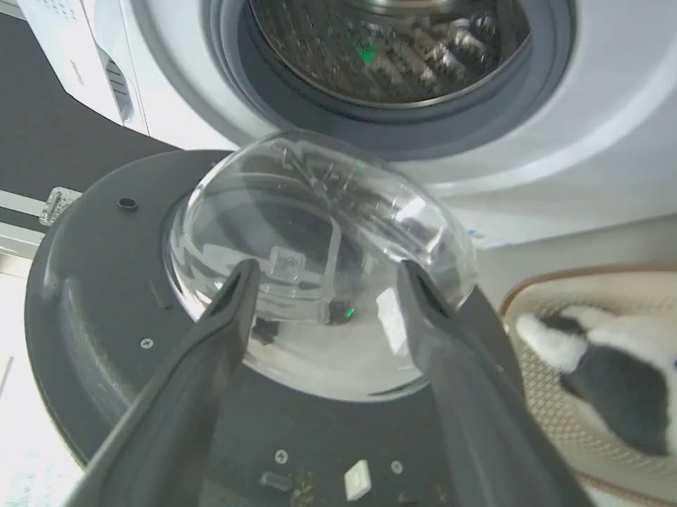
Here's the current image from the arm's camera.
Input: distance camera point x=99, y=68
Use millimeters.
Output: 399 mm
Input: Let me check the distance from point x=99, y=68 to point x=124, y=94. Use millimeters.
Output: 46 mm
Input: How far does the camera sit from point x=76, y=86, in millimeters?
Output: 447 mm
